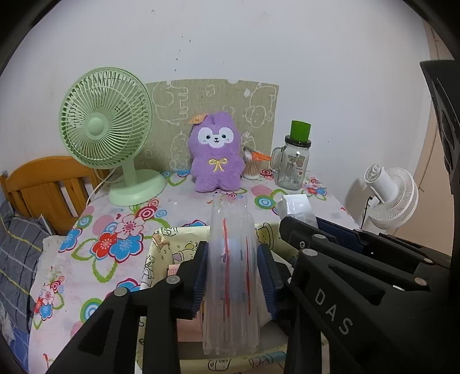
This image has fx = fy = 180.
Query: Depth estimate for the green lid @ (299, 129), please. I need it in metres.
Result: 0.392 m
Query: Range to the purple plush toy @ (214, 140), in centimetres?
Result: 41.9 cm
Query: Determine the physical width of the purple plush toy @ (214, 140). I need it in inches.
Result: 4.8 in
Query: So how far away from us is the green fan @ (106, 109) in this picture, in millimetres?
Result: 223 mm
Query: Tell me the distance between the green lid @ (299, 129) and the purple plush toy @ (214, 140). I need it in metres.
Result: 0.214 m
